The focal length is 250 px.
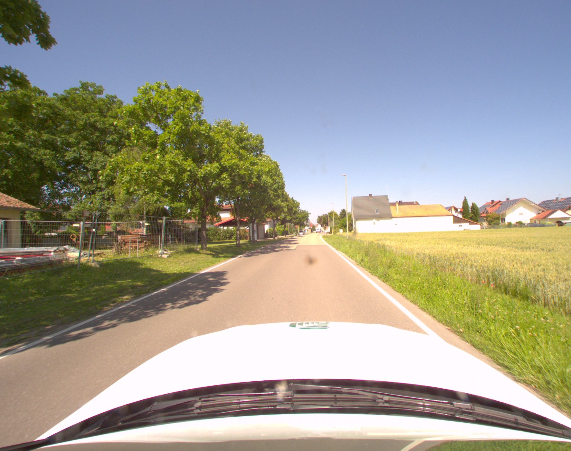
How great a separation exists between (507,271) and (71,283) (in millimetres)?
11304

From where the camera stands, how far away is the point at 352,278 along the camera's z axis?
7446 mm

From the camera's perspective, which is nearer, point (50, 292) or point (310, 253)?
point (50, 292)

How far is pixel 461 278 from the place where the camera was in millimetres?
6191

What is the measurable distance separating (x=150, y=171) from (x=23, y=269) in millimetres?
6087

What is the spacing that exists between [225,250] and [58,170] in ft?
56.1

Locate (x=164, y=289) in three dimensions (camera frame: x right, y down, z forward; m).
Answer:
(-3.41, 1.81, 7.39)

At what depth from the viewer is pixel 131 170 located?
39.6 ft

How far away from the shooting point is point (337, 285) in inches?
258

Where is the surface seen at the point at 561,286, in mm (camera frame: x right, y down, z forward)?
(5116, 1121, 4162)

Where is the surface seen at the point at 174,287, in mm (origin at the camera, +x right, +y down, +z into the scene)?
(-3210, 1805, 7554)

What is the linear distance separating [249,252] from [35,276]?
12532 millimetres

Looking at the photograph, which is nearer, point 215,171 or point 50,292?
point 50,292

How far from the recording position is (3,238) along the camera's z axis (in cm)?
1936

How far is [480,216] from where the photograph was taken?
65.8 m

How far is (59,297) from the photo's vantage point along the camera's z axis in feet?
20.7

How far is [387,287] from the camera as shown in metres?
6.11

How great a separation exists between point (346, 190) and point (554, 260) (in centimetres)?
2457

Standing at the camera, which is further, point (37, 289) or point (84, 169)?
point (84, 169)

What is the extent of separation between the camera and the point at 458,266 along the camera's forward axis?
23.1ft

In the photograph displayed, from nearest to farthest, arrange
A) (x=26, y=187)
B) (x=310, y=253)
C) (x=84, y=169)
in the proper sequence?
(x=310, y=253), (x=26, y=187), (x=84, y=169)

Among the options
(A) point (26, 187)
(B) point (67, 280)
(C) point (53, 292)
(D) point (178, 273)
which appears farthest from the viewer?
(A) point (26, 187)

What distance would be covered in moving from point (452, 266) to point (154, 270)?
10698 mm
